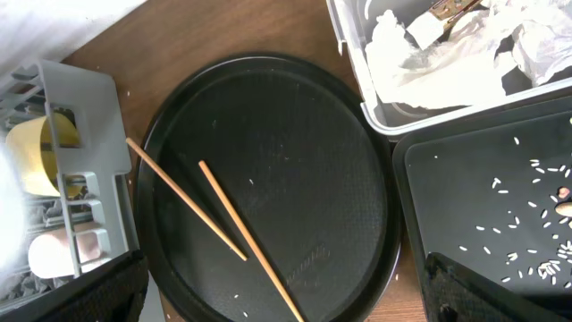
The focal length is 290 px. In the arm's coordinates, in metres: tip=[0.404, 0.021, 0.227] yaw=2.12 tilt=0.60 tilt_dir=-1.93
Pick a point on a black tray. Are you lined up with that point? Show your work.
Black tray: pixel (451, 156)
Where the gripper would land if lowered straight down: (368, 200)
Gap right in the picture ~ 0.078 m
Gap up in the picture ~ 0.045 m
Picture right, in the arm's axes = (cos(yaw), sin(yaw)) = (cos(2.12), sin(2.12)) = (-0.522, 0.853)
Picture up, in the arm's axes = (-sin(yaw), cos(yaw)) = (-0.853, -0.522)
Move = gap right * picture right + gap up * picture up = 0.078 * (-0.522, 0.853) + 0.045 * (-0.853, -0.522) = (-0.079, 0.043) m
New position = tip + move = (0.404, 0.021) + (-0.079, 0.043) = (0.325, 0.064) m
Distance to move = sqrt((-0.079)**2 + 0.043**2) = 0.090 m
Lined up (within 0.02 m)? 0.090 >= 0.02, so no
